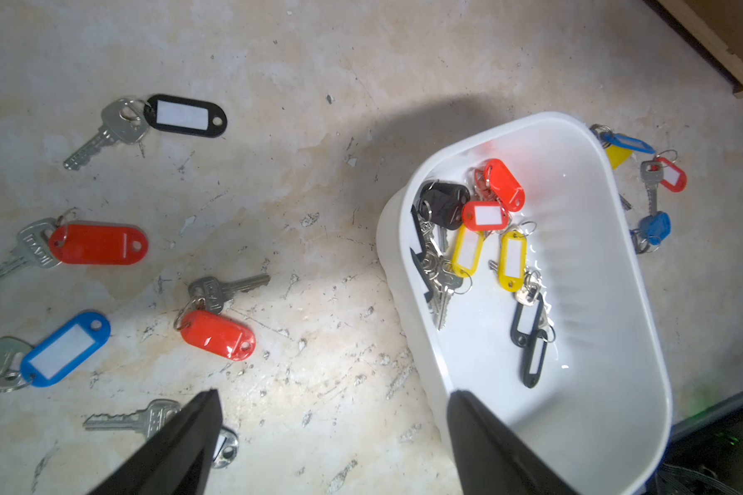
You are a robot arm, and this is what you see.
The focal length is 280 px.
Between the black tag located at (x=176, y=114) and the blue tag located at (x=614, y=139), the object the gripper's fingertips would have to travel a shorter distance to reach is the black tag.
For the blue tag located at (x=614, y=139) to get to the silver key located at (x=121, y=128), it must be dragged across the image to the left.
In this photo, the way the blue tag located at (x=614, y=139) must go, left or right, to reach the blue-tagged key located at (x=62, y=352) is left.
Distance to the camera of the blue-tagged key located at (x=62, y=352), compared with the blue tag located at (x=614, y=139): closer.
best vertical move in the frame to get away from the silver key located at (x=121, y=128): down
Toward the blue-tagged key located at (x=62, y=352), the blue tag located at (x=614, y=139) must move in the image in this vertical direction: down.
